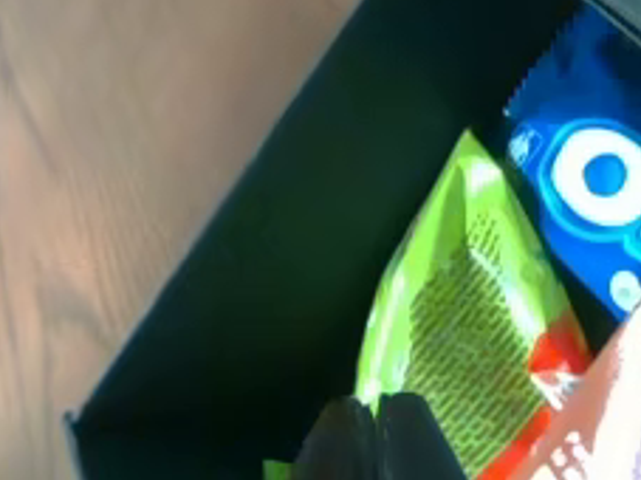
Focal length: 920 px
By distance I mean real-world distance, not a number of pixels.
distance from the spot at pixel 57,249 to the spot at pixel 151,317 ... 0.25 m
the spot at pixel 309,100 z-depth ... 0.22 m
the spot at pixel 568,280 → the spot at pixel 535,24 length ... 0.07 m
the spot at pixel 568,280 camera distance ... 0.21 m
camera-to-spot at pixel 447,317 distance ... 0.22 m
the spot at pixel 535,24 camera range ... 0.23 m
farther from lens, the spot at pixel 57,249 or the spot at pixel 151,317 ... The spot at pixel 57,249
